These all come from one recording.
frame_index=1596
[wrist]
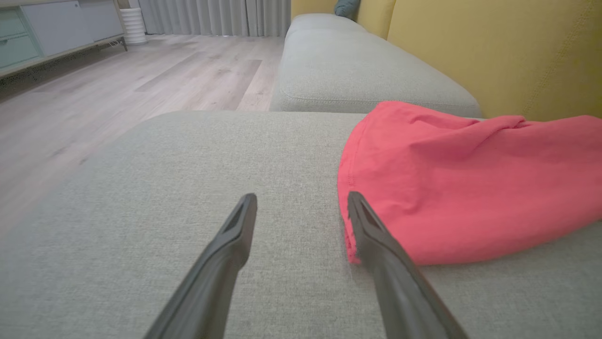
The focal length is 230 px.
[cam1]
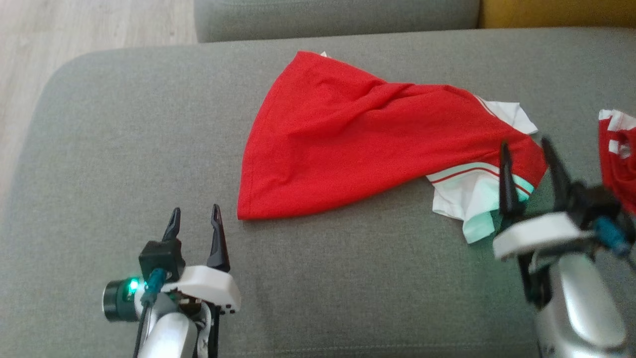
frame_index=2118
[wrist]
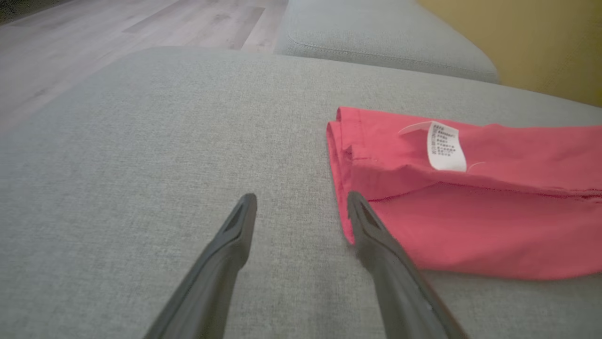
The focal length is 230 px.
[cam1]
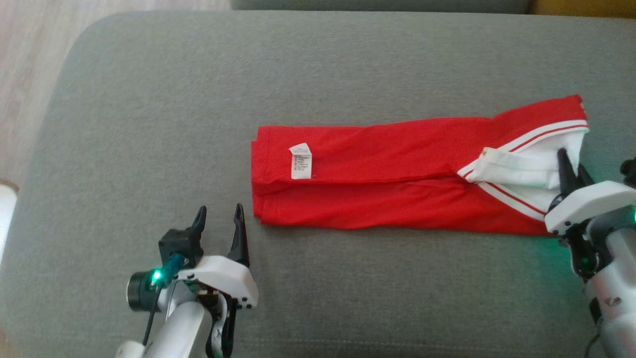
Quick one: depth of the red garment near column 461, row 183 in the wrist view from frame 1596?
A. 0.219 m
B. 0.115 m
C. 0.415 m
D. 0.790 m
A. 0.219 m
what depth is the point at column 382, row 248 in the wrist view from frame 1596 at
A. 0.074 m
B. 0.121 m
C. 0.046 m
A. 0.074 m
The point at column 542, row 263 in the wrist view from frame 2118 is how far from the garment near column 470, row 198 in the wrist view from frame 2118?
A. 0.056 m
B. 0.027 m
A. 0.056 m
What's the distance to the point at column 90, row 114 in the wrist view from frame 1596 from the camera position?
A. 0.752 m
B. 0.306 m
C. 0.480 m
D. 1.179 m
D. 1.179 m
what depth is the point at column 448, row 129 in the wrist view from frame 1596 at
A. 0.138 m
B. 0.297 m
B. 0.297 m
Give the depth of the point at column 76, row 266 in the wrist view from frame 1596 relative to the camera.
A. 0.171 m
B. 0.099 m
A. 0.171 m
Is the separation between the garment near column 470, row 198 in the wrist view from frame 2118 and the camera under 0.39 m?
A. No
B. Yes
B. Yes
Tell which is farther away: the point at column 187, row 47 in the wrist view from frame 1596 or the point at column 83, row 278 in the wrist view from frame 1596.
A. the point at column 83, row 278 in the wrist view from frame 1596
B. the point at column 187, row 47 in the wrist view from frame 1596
B. the point at column 187, row 47 in the wrist view from frame 1596
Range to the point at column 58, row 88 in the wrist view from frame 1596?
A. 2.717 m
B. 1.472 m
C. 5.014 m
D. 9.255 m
B. 1.472 m
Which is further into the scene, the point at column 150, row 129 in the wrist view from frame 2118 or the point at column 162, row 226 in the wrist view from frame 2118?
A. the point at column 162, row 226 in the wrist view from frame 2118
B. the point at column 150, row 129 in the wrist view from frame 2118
B. the point at column 150, row 129 in the wrist view from frame 2118
